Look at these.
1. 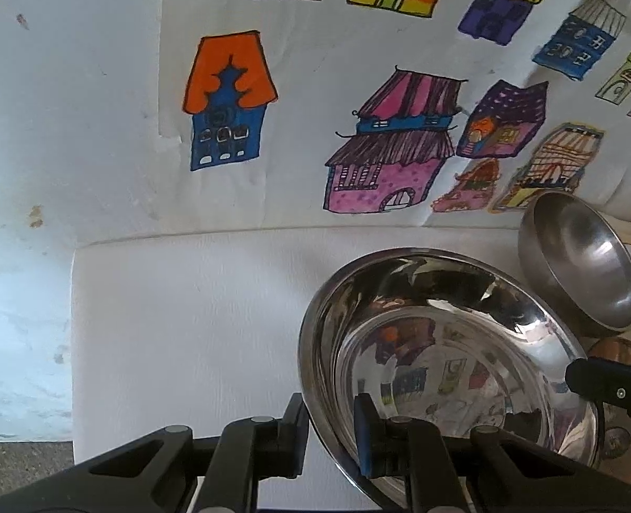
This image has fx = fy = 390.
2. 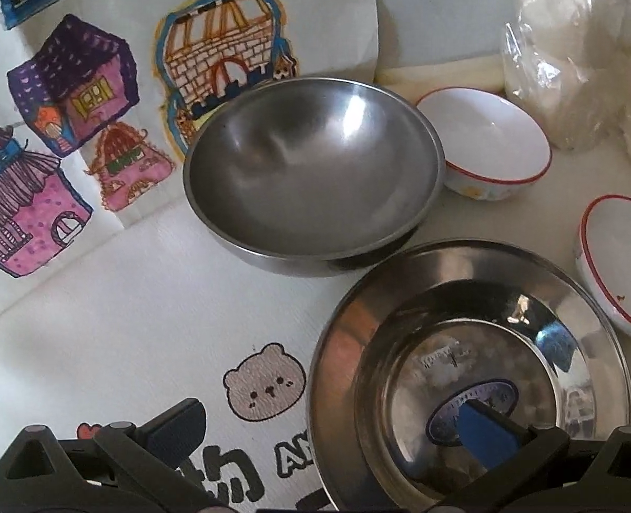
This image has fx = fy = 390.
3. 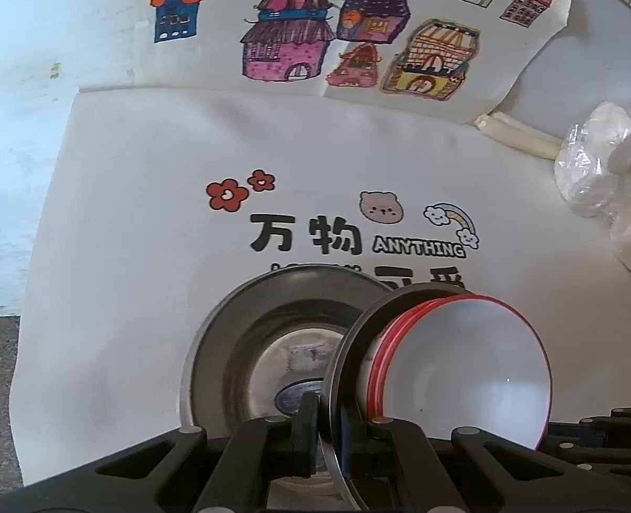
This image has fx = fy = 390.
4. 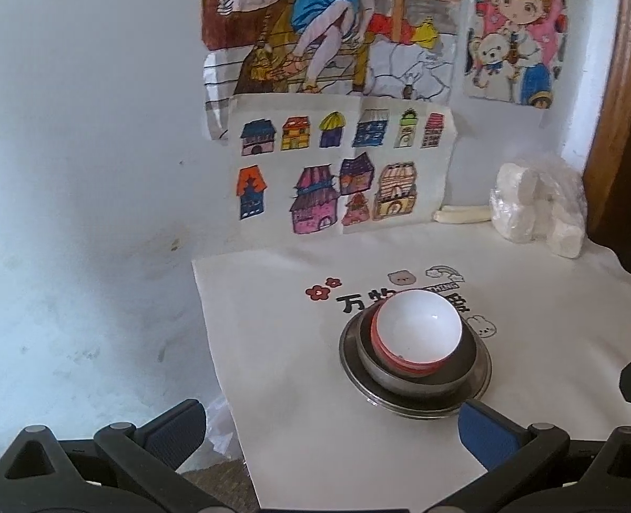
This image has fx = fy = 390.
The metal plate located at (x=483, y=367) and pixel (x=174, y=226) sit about 0.442 meters from each other.
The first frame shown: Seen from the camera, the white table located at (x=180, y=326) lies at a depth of 0.207 meters.
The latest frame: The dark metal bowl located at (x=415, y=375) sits 0.341 meters from the camera.
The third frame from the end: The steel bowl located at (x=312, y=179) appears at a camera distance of 0.204 meters.
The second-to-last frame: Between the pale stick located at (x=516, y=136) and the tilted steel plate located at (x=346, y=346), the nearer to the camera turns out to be the tilted steel plate.
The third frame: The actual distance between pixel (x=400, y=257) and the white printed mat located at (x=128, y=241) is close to 0.207 meters.
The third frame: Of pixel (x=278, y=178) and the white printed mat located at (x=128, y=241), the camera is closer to the white printed mat located at (x=128, y=241).
